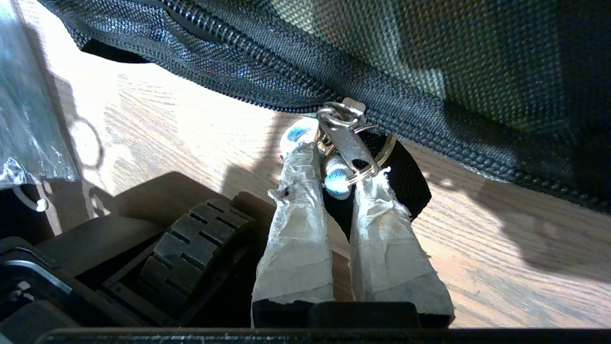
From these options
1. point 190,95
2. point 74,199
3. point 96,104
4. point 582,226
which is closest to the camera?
point 582,226

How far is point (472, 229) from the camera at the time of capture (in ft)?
0.880

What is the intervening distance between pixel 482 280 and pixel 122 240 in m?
0.389

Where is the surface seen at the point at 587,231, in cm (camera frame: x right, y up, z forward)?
(21.1, -4.3, 23.0)

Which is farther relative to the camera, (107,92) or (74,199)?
(74,199)

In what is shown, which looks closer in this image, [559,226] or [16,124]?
[559,226]

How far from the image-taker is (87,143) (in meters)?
0.469

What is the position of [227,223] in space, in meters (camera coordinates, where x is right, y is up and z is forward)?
(-0.080, -0.050, 0.310)

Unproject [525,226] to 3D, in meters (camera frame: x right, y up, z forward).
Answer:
(0.177, -0.042, 0.248)

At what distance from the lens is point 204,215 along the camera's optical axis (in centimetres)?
30.9

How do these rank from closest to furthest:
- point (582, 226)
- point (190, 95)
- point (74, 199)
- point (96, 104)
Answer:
1. point (582, 226)
2. point (190, 95)
3. point (96, 104)
4. point (74, 199)

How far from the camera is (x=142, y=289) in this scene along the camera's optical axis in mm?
267

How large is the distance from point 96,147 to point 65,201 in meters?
0.219

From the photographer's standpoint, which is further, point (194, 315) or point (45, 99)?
point (45, 99)

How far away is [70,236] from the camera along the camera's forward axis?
0.391 meters

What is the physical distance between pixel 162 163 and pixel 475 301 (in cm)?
40.0

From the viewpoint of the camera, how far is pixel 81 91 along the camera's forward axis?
41.5cm

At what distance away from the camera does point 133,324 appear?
0.776ft

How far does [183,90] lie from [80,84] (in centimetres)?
18.6

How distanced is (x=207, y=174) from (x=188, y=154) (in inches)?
1.35

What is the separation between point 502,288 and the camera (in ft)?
0.921

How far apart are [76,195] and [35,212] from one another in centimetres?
17.9

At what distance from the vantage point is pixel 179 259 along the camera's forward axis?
278 millimetres
